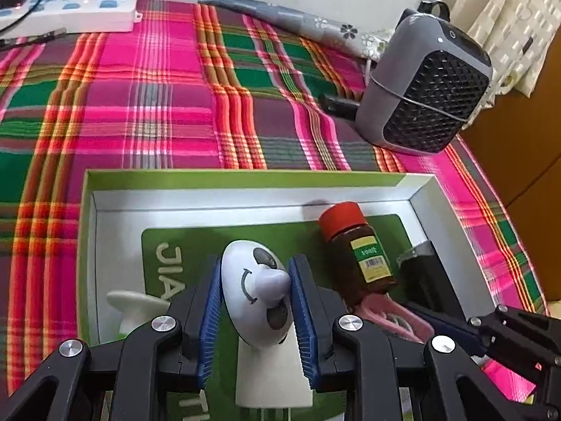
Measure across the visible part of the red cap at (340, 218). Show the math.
Actual size: about 2.6 cm
Opposite edges: (320, 227), (361, 210)
Size in the image = sqrt((361 - 320)^2 + (227 - 210)^2) = 44 px
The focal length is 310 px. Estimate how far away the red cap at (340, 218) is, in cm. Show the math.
Distance = focal length * actual size / size in the image = 310 * 2.6 / 44 = 18.3 cm
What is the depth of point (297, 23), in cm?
36.3
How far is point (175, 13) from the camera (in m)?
0.328
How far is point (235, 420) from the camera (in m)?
0.110
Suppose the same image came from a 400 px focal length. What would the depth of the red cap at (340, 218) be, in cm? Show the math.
Distance = focal length * actual size / size in the image = 400 * 2.6 / 44 = 23.6 cm
